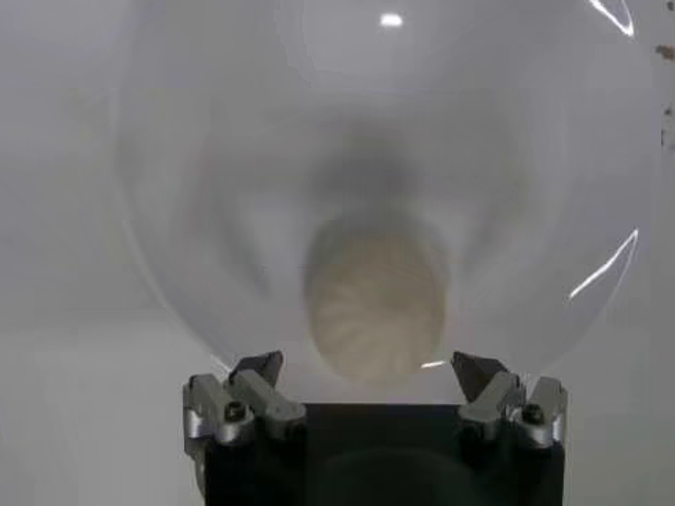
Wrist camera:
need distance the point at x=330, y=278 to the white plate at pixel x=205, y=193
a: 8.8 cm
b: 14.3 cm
a: 8.8 cm
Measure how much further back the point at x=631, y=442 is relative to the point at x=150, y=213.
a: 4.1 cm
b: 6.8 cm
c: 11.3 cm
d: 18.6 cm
b: 6.8 cm
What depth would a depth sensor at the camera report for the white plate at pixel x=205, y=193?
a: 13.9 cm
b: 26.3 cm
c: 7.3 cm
b: 26.3 cm
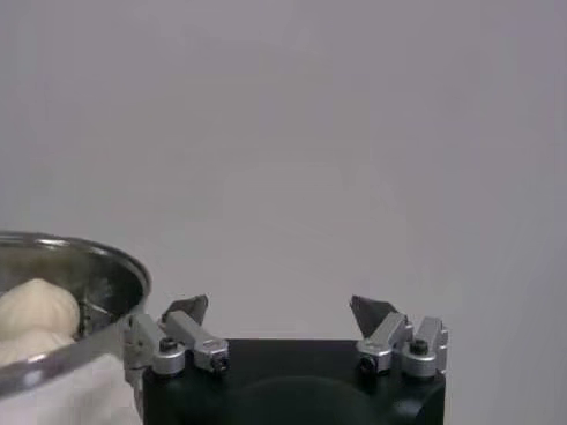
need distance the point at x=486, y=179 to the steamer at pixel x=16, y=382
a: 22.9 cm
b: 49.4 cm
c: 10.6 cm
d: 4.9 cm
b: 49.4 cm
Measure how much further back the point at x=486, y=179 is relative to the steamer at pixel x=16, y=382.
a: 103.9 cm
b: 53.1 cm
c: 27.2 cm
c: 27.2 cm
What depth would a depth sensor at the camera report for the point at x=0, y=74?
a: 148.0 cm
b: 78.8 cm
b: 78.8 cm
